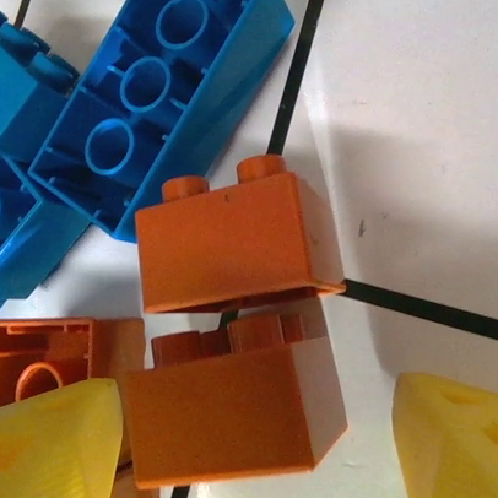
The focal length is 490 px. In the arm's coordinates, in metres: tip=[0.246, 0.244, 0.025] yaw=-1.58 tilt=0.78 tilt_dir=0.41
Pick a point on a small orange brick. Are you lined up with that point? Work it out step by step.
Small orange brick: at (233, 416)
Spot straight below the gripper: (254, 402)
Offset right in the image: about 0.003 m
Offset up in the image: about 0.000 m
Image right, in the arm's axes = (cos(yaw), sin(yaw)) = (cos(-1.58), sin(-1.58)) = (-0.009, -1.000)
Image up, in the arm's axes = (-sin(yaw), cos(yaw)) = (1.000, -0.009)
Move = offset right * image right + offset up * image up = 0.003 * (-0.009, -1.000) + 0.000 * (1.000, -0.009) = (0.000, -0.003) m
New position = tip + move = (0.246, 0.244) + (0.000, -0.003) = (0.246, 0.241) m
Length of the move = sqrt(0.000^2 + (-0.003)^2) = 0.003 m
Lined up (within 0.02 m)? 0.003 < 0.02, so yes
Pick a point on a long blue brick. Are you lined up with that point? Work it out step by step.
Long blue brick: at (164, 85)
Spot straight below the gripper: (254, 402)
Offset right in the image: about -0.018 m
Offset up in the image: about 0.068 m
Image right, in the arm's axes = (cos(yaw), sin(yaw)) = (cos(-1.58), sin(-1.58)) = (-0.009, -1.000)
Image up, in the arm's axes = (-sin(yaw), cos(yaw)) = (1.000, -0.009)
Move = offset right * image right + offset up * image up = -0.018 * (-0.009, -1.000) + 0.068 * (1.000, -0.009) = (0.068, 0.017) m
New position = tip + move = (0.246, 0.244) + (0.068, 0.017) = (0.314, 0.261) m
Length of the move = sqrt(0.068^2 + 0.017^2) = 0.070 m
Lined up (within 0.02 m)? 0.070 >= 0.02, so no
